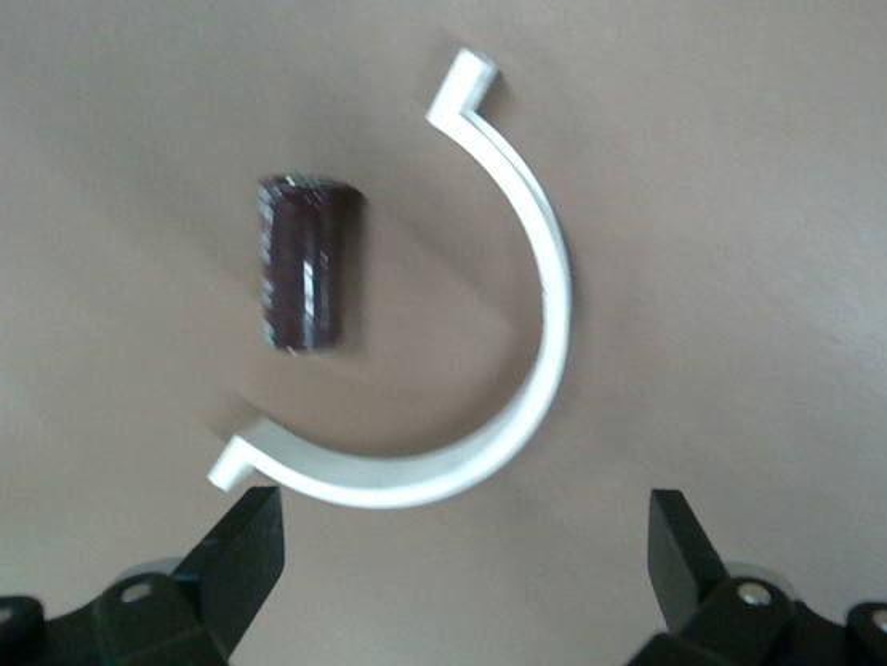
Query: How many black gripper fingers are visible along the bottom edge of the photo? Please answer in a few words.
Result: Two gripper fingers
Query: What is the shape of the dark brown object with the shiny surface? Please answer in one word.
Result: Cylinder
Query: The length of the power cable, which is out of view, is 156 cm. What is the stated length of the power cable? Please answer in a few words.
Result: 156 cm
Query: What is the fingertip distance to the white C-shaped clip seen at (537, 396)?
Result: 68 mm.
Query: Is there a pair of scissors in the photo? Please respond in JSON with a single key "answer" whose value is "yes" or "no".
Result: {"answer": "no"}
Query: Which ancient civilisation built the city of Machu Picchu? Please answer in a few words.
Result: The Inca civilisation
